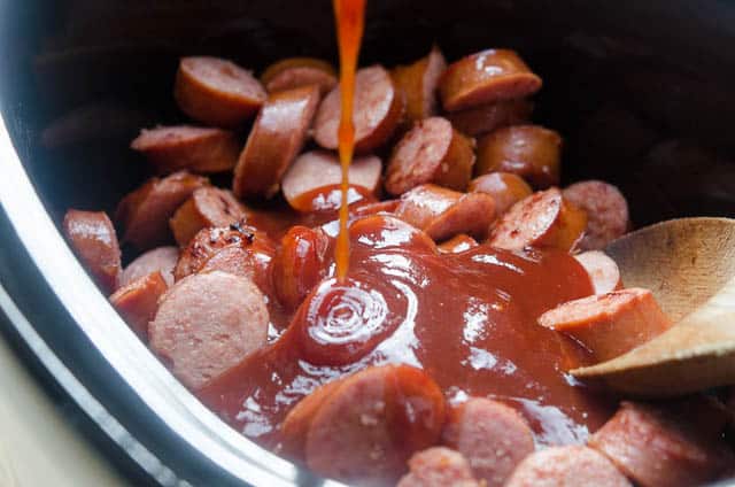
Would you mind estimating how wide the sausage round at 374,424 is? Roughly is fine. Tell me briefly. Answer: Somewhere near 0.03 metres.
Longest side of the sliced sausage at 609,321 — how long? Roughly is fine. Tell me briefly. Answer: Best guess, 0.03 metres.
